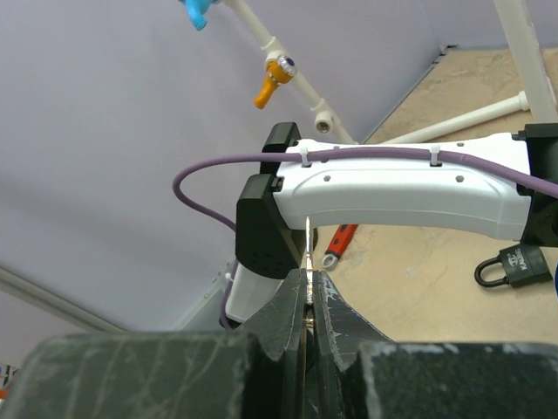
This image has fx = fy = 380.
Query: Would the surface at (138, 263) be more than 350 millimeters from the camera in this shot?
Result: Yes
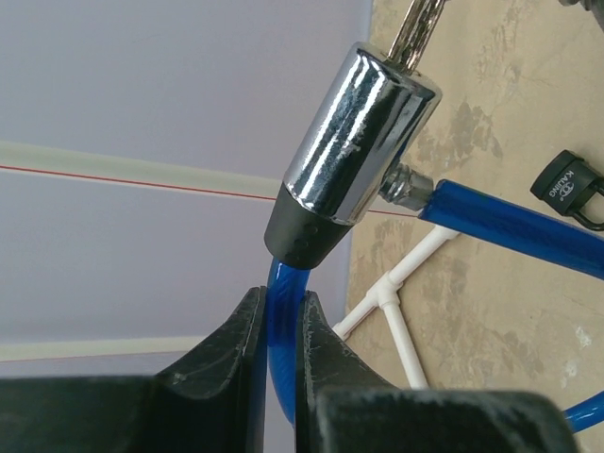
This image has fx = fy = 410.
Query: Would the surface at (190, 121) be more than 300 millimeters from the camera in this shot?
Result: Yes
